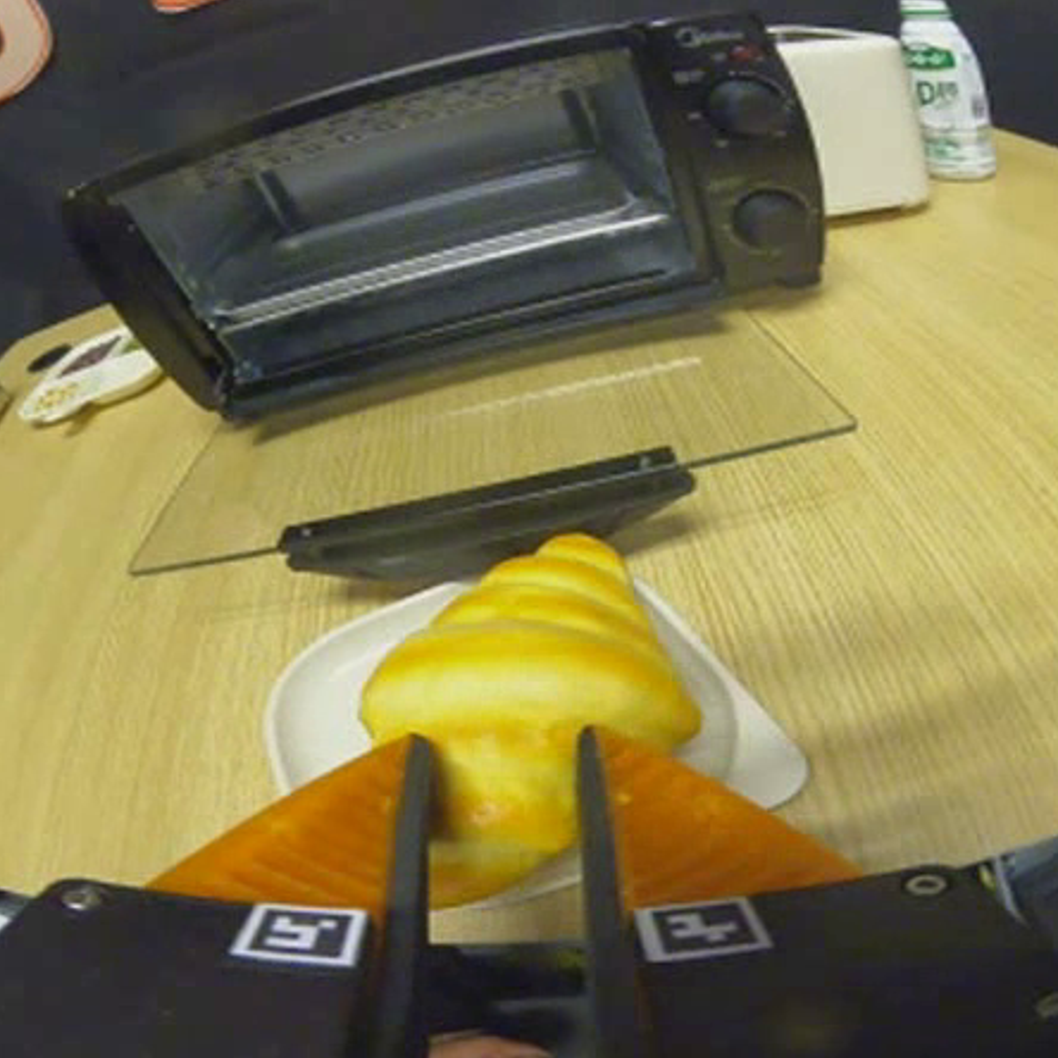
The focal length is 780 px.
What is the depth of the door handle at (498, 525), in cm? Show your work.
Actual size ~ 14.5 cm
Opposite edges: (294, 569), (694, 484)
Apparent size = sqrt((694 - 294)**2 + (569 - 484)**2) = 409 px
Depth = focal length * actual size / apparent size = 780 * 14.5 / 409 = 27.7 cm
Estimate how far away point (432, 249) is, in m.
0.424
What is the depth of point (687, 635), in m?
0.235
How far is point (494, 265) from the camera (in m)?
0.399
